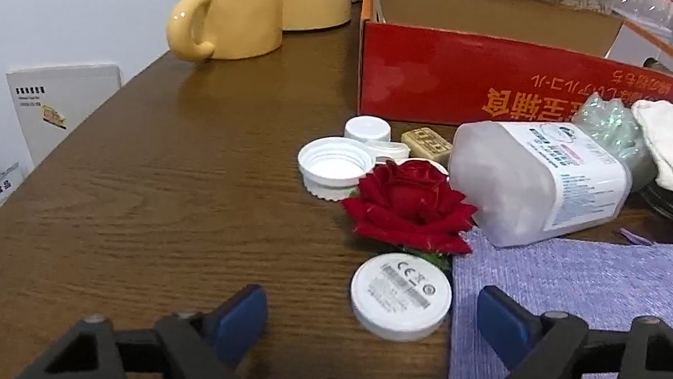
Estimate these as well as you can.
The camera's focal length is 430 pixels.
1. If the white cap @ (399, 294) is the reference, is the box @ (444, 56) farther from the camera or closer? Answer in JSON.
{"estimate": "farther"}
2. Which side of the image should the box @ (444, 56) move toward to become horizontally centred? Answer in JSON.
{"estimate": "left"}
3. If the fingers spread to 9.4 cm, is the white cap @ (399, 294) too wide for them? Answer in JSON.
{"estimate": false}
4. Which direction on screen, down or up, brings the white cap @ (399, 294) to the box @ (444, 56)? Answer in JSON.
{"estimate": "up"}
